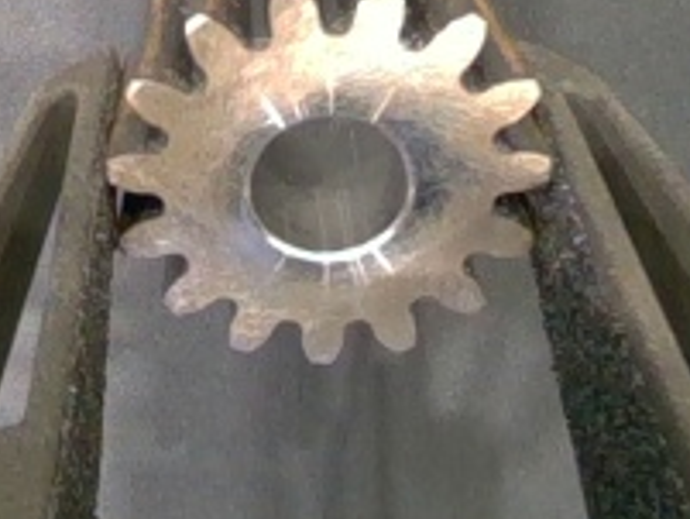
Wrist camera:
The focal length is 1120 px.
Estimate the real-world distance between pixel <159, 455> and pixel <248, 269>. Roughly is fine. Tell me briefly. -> Close to 5 in.
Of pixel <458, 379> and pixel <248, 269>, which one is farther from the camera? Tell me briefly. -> I'd go with pixel <458, 379>.
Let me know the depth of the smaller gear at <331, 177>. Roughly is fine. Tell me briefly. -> 4 in or so.
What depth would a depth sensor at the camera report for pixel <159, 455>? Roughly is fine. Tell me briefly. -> 9 in.
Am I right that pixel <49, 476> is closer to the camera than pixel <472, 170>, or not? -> Yes.
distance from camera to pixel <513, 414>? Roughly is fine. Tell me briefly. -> It's 9 in away.
